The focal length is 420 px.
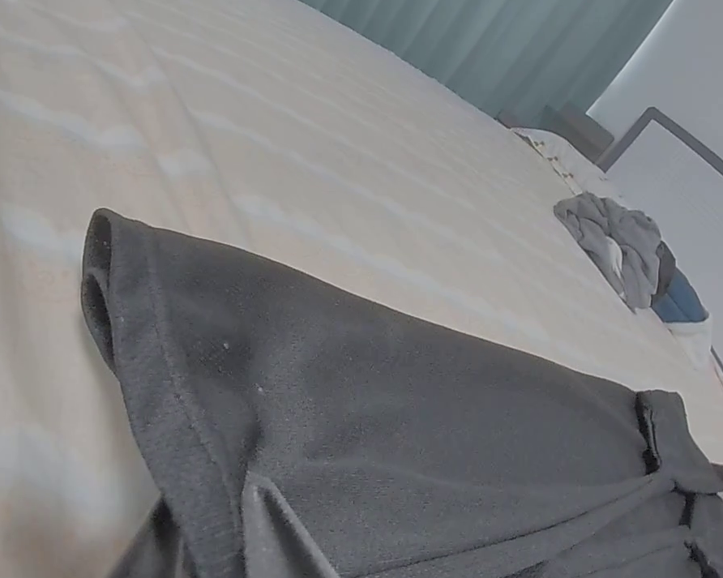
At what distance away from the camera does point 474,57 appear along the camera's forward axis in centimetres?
162.7

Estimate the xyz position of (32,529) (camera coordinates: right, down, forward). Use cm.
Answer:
(-6.6, 5.5, 6.4)

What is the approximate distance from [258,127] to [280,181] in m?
0.061

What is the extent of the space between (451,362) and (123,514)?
0.140 metres

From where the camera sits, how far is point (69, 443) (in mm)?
82

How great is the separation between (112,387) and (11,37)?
0.231 meters

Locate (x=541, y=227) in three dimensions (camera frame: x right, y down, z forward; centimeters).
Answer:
(26.2, -8.4, 61.5)

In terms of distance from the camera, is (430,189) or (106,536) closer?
(106,536)

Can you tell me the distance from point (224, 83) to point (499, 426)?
0.943ft

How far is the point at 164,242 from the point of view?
0.111 m

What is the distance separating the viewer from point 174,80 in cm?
24.2

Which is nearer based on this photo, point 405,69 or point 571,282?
point 571,282

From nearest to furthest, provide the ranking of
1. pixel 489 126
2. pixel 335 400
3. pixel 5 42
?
pixel 335 400, pixel 5 42, pixel 489 126

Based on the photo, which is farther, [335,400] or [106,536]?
[335,400]

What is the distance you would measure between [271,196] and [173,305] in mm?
128

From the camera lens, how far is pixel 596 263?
2.324 feet

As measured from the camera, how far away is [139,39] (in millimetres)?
247

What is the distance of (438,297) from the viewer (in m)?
0.264

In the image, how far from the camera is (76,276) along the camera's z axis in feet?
0.371

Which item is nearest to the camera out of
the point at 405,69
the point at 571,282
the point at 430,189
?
the point at 430,189

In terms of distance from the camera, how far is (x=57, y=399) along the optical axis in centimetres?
8.7

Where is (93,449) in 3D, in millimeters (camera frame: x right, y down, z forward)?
(-63, 42, 86)

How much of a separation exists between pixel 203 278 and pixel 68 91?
0.149 metres
